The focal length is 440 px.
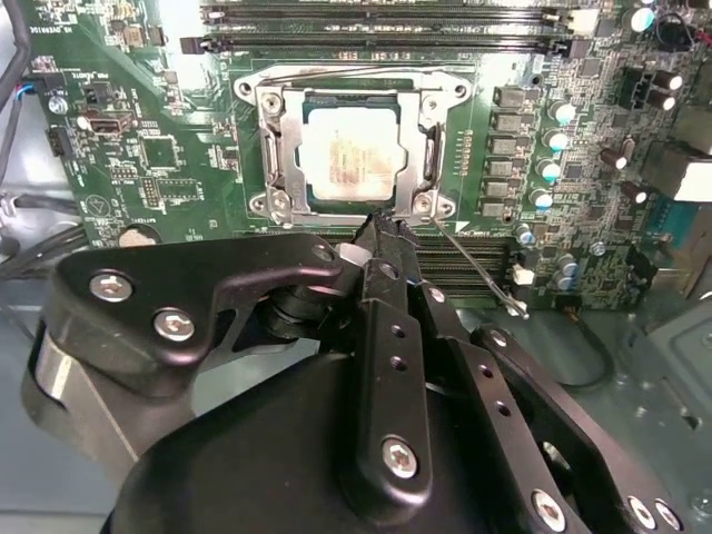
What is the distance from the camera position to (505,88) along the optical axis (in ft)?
0.615

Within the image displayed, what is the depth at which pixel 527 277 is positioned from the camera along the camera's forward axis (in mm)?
219

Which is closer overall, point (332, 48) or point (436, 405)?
point (436, 405)

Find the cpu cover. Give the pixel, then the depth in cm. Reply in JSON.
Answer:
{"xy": [414, 134], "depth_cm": 19.3}

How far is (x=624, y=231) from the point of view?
0.224m

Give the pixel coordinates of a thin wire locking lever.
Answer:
(481, 273)

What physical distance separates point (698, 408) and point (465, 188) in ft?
0.427

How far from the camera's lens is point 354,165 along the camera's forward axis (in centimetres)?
20.2

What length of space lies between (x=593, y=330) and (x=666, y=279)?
0.045 metres

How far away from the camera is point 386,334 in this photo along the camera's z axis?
89mm

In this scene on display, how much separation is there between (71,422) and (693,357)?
21.4 centimetres

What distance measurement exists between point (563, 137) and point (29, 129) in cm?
25.7

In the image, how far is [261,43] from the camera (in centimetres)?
18.2

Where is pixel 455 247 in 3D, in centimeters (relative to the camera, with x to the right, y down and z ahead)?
(5.2, -0.9, 22.8)

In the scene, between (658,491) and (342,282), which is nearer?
(658,491)

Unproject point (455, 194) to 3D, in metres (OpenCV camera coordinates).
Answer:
(0.050, -0.035, 0.216)

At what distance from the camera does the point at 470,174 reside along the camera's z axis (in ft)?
0.690

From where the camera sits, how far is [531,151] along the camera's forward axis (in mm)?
204

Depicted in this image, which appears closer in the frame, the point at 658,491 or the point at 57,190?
the point at 658,491
